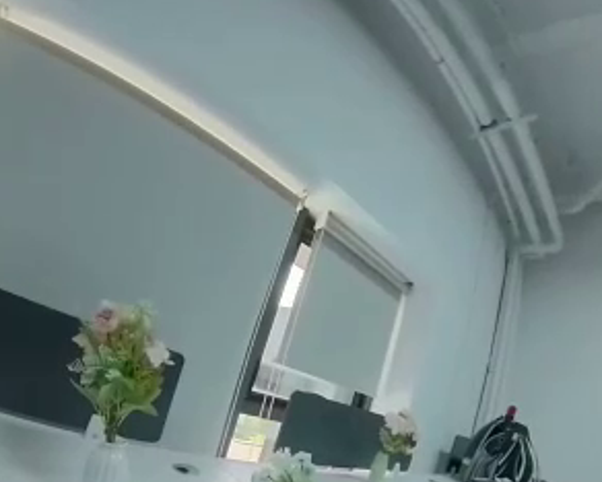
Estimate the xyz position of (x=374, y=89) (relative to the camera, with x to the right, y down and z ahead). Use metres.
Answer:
(0.338, -0.751, 1.530)

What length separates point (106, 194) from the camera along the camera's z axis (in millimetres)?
857

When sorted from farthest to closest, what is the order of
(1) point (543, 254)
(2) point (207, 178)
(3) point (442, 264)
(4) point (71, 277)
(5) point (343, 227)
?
(1) point (543, 254)
(3) point (442, 264)
(5) point (343, 227)
(2) point (207, 178)
(4) point (71, 277)

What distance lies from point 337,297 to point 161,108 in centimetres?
98.4

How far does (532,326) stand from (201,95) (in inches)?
109.62

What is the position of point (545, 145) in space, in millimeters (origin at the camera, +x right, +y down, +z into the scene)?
(2080, -989, 2402)

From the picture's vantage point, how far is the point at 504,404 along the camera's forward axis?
196.7 cm

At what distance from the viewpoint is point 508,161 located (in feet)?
6.251

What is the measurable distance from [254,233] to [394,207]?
69.0 centimetres

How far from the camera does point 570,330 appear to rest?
193.8 cm

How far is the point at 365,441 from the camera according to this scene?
3.184 feet

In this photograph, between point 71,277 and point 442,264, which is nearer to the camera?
point 71,277

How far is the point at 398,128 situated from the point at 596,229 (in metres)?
2.231

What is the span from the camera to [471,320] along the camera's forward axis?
1.860 m

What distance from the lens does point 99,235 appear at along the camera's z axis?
2.697 feet

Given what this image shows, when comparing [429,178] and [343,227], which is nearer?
[343,227]

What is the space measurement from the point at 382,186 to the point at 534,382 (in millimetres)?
2029

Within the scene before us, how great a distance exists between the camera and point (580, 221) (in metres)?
2.372

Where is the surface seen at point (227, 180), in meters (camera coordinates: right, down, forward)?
(-0.248, -0.213, 1.109)

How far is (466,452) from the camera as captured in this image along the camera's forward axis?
1272 millimetres

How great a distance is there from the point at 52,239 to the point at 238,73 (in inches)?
29.85

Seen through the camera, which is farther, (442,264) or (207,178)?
(442,264)

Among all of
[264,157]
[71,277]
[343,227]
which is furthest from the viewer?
[343,227]
